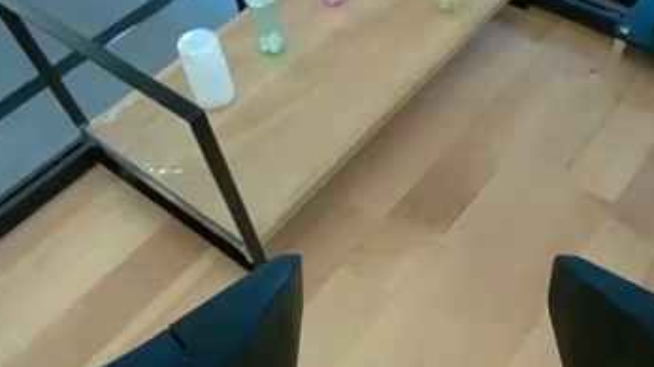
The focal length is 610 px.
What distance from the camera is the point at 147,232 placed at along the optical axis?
50.3 centimetres

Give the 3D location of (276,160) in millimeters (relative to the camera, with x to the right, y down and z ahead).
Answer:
(-39, -17, 477)

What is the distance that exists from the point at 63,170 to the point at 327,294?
25.7cm

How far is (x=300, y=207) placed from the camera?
459 mm

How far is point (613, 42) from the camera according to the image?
0.586 m

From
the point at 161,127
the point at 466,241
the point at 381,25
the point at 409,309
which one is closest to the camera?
the point at 409,309

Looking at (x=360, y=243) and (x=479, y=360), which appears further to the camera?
(x=360, y=243)

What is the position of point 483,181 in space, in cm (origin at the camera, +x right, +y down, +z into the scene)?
(13.0, -0.1, 49.9)

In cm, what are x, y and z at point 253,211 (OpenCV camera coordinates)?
(-5.3, 2.1, 45.0)

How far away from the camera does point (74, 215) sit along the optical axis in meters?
0.522

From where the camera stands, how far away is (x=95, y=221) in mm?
515

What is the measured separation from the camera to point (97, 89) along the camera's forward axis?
1.876 m

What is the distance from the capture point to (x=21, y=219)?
0.522m

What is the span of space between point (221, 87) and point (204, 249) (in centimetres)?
13.2

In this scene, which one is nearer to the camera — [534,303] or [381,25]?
[534,303]

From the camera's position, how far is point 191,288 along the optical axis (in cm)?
46.7

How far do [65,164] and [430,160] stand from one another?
31.2 centimetres

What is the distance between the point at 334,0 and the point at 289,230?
0.235 meters

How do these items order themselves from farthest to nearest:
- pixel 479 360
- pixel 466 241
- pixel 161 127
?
pixel 161 127
pixel 466 241
pixel 479 360

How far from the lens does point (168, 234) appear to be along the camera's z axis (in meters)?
0.500

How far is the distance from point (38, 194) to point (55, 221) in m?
0.028

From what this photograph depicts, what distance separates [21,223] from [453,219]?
356mm

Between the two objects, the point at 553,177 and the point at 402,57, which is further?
the point at 402,57
